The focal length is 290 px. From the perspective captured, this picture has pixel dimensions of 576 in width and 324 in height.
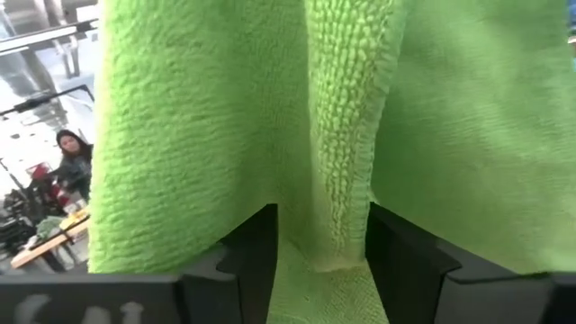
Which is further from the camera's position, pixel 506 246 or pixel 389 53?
pixel 506 246

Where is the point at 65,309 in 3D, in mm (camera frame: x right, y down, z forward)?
(-28, 18, 36)

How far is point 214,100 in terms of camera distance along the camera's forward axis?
8.0 centimetres

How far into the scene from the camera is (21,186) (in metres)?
2.611

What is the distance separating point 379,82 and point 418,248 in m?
0.043

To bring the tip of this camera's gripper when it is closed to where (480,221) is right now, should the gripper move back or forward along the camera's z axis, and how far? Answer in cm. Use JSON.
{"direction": "forward", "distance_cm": 3.8}

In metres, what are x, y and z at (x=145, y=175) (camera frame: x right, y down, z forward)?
(-0.035, 0.002, 0.070)

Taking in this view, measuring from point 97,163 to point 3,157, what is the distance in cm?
367.5

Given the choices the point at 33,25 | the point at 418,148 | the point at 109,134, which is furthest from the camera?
the point at 33,25

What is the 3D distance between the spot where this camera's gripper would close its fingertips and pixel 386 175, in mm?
55

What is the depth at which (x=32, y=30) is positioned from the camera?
298.3 cm

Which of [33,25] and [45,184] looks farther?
[33,25]

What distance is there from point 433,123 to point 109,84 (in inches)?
5.47

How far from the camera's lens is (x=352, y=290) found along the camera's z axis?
113mm

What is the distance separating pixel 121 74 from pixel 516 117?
7.30 inches

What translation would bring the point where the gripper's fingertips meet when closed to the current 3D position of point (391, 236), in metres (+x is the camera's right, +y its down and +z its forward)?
(0.017, 0.000, -0.031)

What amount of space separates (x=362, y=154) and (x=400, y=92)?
0.077 metres

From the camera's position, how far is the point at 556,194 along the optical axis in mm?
151

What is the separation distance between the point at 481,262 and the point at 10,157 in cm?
372.4

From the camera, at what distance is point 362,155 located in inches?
3.40

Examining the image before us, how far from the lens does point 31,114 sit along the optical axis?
2.807 m

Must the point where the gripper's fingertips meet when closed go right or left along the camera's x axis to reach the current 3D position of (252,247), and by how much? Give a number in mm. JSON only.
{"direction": "left", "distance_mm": 19}

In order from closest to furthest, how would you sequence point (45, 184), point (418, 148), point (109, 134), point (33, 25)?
point (109, 134) < point (418, 148) < point (45, 184) < point (33, 25)

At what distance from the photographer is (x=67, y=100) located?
115.84 inches

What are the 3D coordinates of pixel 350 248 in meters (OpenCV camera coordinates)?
(0.020, 0.028, 0.097)

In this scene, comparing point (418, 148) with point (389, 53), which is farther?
point (418, 148)

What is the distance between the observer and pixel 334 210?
93mm
